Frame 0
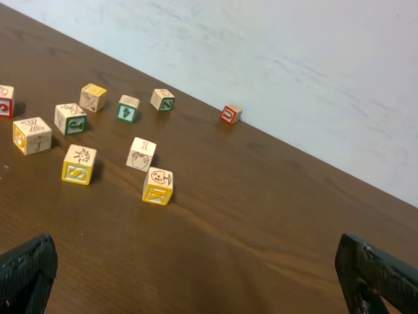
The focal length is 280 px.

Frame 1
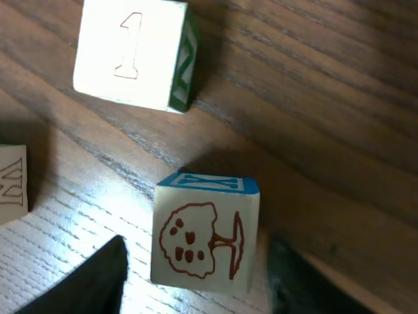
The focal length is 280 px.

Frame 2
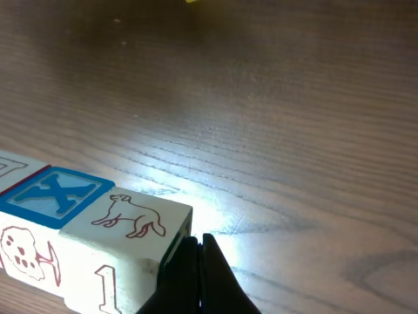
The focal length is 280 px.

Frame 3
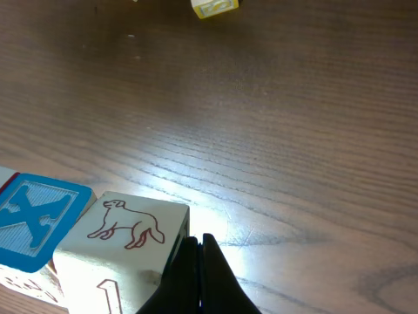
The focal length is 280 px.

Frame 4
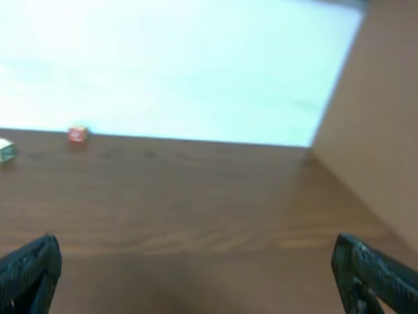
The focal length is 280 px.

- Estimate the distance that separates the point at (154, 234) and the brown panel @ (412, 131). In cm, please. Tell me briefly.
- Looks like 50.8 cm.
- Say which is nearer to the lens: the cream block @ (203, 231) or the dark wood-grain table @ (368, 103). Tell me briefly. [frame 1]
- the cream block
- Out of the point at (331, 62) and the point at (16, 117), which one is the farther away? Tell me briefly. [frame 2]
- The farther one is the point at (16, 117).
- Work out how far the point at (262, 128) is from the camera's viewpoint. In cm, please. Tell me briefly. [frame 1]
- The depth is 10.7 cm.
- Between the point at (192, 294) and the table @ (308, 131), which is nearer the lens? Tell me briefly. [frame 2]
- Looks like the point at (192, 294).
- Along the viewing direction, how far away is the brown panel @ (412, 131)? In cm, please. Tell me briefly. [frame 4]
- Somewhere near 55.0 cm.
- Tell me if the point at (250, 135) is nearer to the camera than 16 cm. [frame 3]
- no
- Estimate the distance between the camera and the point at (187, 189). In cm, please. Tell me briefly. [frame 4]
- Approximately 53.6 cm.
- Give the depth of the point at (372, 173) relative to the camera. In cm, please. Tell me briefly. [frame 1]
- About 10.5 cm.
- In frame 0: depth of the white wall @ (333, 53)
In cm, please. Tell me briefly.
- The camera is 51.6 cm from the white wall @ (333, 53).
